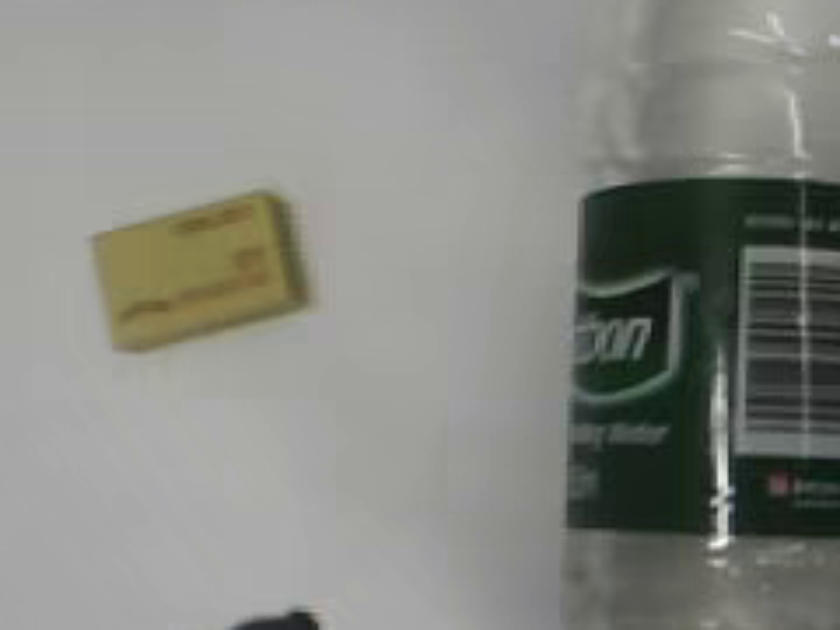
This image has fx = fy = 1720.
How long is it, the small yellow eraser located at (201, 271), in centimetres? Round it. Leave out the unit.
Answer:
3
